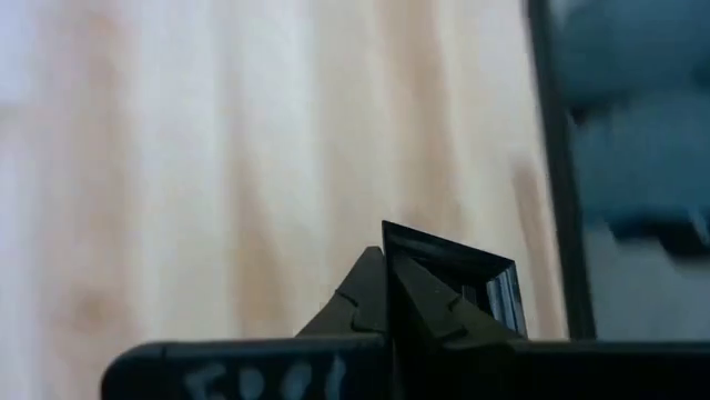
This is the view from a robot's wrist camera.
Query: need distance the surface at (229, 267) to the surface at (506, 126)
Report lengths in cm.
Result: Best guess: 17.7 centimeters.
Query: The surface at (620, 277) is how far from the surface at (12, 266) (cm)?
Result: I get 32.5 centimeters.
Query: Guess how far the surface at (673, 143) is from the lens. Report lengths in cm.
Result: Close to 24.1 centimeters.
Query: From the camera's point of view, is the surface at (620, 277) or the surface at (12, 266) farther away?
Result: The surface at (620, 277) is further.
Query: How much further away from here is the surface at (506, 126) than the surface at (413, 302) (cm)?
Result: The surface at (506, 126) is farther by 14.2 centimeters.
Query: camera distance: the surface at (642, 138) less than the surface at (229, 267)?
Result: no
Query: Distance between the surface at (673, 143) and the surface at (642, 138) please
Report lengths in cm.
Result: Straight line: 2.6 centimeters.
